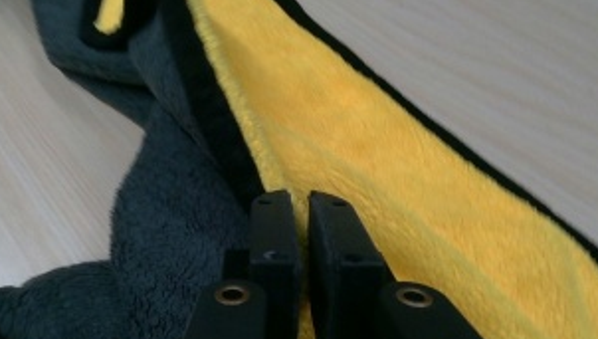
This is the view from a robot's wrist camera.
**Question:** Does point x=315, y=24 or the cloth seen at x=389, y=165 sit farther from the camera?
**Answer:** Point x=315, y=24 is the farther one.

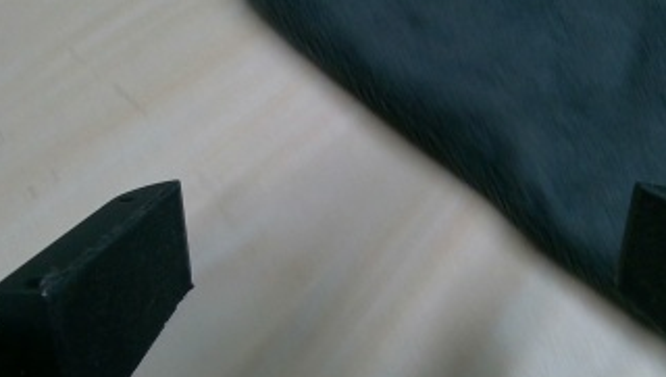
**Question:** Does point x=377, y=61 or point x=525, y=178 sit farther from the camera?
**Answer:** Point x=377, y=61 is the farther one.

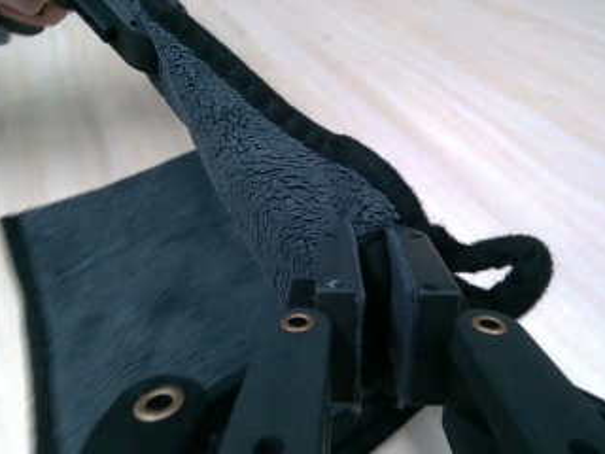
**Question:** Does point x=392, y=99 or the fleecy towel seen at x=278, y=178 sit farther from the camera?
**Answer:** Point x=392, y=99 is the farther one.

